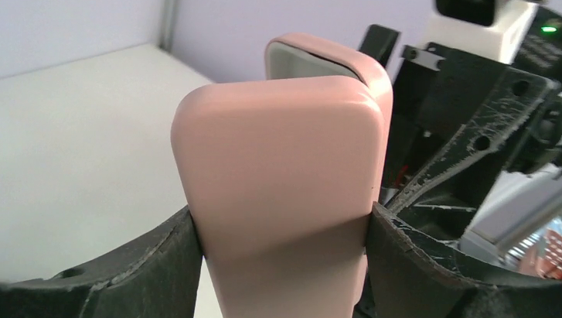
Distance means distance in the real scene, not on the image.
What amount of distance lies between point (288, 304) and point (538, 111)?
0.157m

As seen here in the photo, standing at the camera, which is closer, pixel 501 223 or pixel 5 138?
pixel 5 138

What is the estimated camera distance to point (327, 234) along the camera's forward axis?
0.127 metres

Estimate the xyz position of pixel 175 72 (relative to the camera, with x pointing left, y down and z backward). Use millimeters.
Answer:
(267, -218, -857)

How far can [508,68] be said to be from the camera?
167mm

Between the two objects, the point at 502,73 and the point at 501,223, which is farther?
the point at 501,223

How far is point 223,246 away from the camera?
0.127 metres

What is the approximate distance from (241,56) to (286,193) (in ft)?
2.677

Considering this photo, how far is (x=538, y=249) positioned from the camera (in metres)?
0.709

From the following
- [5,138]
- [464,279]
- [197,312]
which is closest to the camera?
[464,279]

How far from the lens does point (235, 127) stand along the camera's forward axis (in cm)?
10.2

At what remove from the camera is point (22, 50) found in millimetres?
634

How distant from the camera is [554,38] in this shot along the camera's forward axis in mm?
216

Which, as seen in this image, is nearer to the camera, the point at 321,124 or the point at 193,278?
the point at 321,124

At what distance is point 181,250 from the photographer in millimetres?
110

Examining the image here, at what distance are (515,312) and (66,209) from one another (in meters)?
0.557

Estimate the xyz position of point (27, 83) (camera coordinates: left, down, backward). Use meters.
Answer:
(0.480, -0.141, -0.643)

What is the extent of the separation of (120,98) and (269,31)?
371mm

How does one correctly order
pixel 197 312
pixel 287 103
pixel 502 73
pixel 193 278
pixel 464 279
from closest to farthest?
pixel 464 279
pixel 287 103
pixel 193 278
pixel 502 73
pixel 197 312

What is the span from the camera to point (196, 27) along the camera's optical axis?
2.945 feet

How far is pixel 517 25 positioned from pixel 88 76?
769mm

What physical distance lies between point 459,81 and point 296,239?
143 mm

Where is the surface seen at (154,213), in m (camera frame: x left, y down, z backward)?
(0.200, 0.087, -0.527)
